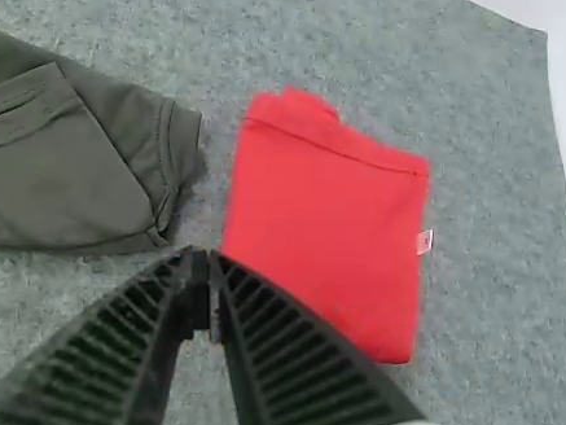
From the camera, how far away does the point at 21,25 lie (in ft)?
1.20

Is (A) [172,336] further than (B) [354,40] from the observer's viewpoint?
No

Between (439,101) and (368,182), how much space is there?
0.17 m

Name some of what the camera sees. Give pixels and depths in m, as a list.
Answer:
- folded red shirt (323,217): 0.408 m

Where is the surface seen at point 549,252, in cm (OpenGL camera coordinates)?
(24.4, -3.5, -56.2)

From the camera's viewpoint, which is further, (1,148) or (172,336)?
(1,148)

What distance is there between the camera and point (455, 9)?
0.63 metres

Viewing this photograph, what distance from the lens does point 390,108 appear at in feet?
1.72

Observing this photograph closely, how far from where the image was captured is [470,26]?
0.63m

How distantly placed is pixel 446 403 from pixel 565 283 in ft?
0.64

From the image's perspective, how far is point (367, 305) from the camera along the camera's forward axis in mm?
396

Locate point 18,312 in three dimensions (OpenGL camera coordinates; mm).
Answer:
(-140, -53, -309)

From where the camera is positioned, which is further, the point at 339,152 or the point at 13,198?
the point at 339,152

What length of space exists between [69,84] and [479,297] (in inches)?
14.07

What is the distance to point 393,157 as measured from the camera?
45.6 centimetres

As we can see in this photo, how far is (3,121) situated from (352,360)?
0.31m

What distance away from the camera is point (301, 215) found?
40.0cm

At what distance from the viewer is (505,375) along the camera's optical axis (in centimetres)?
48.1
